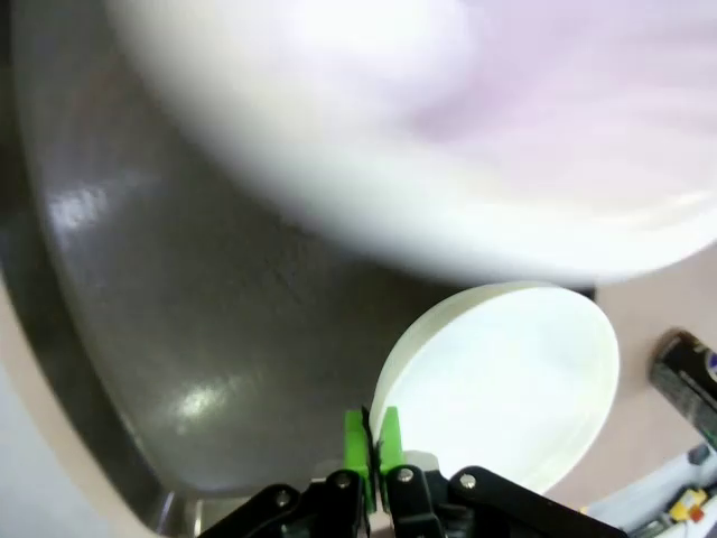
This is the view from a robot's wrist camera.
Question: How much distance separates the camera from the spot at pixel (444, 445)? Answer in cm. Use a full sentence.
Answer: From where the picture was taken, the spot at pixel (444, 445) is about 16.8 cm away.

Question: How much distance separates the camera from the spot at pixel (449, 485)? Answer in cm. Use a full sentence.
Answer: From where the picture was taken, the spot at pixel (449, 485) is about 9.2 cm away.

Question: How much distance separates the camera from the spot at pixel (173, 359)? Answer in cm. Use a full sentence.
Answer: From where the picture was taken, the spot at pixel (173, 359) is about 19.6 cm away.

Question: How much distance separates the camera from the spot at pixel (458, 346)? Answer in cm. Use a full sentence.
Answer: From where the picture was taken, the spot at pixel (458, 346) is about 15.2 cm away.

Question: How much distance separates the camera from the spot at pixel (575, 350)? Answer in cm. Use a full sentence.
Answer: From where the picture was taken, the spot at pixel (575, 350) is about 15.2 cm away.

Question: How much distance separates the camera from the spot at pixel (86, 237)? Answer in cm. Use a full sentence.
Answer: From where the picture was taken, the spot at pixel (86, 237) is about 16.3 cm away.

